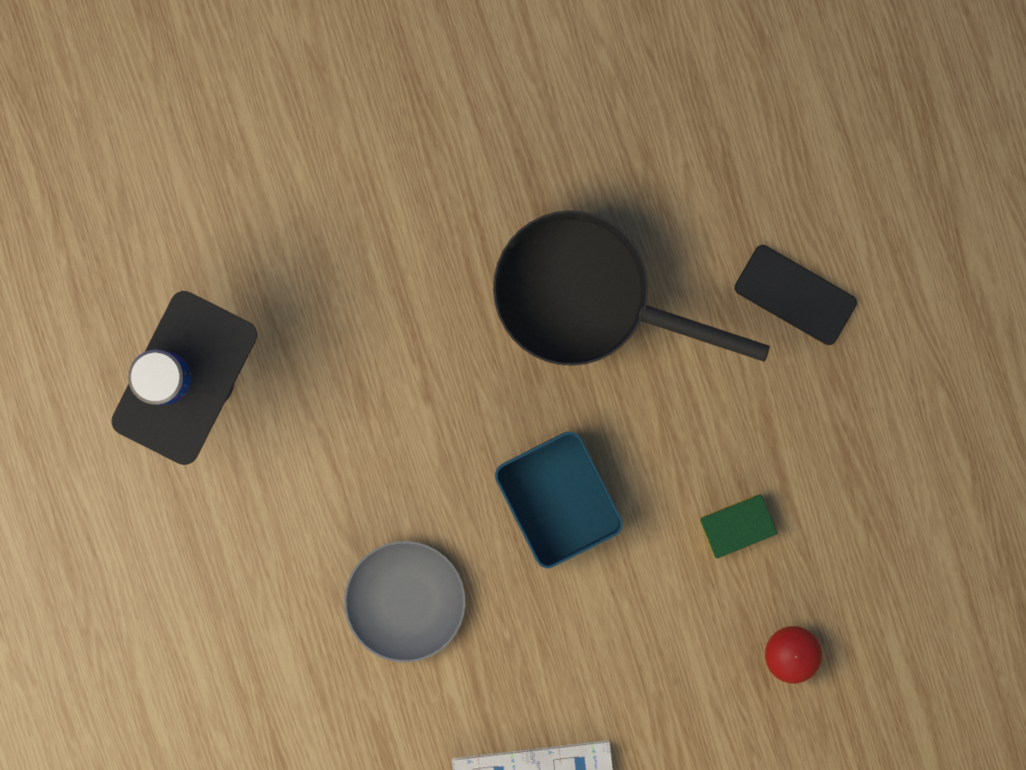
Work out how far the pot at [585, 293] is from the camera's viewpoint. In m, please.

4.83 m.

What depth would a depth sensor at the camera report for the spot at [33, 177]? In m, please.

4.83 m.

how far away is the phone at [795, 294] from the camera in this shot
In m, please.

4.82 m.

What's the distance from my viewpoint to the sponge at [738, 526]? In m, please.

4.79 m.

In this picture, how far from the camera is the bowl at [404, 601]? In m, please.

4.82 m.

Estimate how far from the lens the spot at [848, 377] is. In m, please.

4.83 m.

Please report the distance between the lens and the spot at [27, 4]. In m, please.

4.83 m.

